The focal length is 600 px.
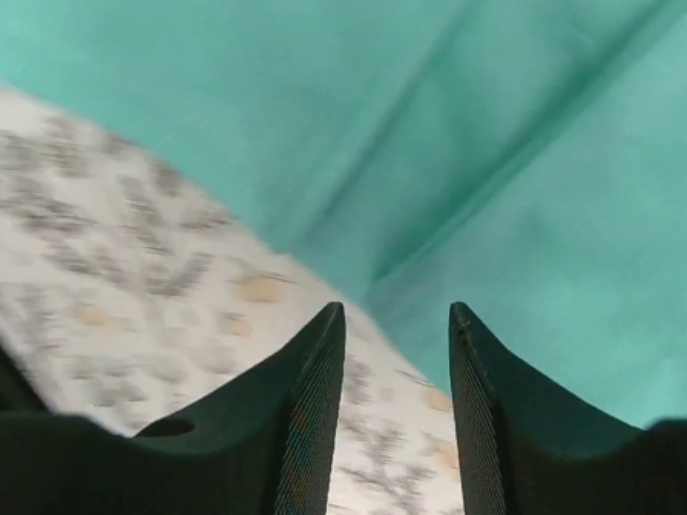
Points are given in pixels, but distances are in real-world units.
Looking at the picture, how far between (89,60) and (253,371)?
107mm

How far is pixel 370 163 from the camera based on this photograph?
6.16 inches

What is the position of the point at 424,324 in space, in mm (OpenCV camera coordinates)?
(24, 20, 180)

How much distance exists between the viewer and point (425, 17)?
0.133 meters

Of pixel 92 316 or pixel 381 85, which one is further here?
pixel 92 316

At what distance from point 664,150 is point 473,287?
6.2 cm

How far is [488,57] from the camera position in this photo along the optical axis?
134 mm

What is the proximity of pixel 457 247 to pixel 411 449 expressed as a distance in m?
0.085

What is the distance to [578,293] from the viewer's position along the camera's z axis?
16.0 cm

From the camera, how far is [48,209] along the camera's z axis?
19.5 cm

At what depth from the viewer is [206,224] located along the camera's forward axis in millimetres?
182

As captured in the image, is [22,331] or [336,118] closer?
[336,118]

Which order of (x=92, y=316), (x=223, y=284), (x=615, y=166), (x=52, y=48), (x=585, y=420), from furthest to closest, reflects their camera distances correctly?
(x=92, y=316)
(x=223, y=284)
(x=52, y=48)
(x=615, y=166)
(x=585, y=420)

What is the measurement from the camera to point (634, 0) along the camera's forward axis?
0.391ft

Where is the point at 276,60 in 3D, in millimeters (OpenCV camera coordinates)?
(-16, -48, 149)

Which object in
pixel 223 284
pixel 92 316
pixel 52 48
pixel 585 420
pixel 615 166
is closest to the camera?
pixel 585 420

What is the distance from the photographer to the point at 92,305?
0.214 meters

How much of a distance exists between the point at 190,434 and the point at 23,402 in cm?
21.0

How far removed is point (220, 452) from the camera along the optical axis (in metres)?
0.057

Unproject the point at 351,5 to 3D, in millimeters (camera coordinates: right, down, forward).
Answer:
(2, -58, 137)

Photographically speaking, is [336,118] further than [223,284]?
No

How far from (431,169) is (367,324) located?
0.056 m

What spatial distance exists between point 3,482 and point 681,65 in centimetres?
13.8
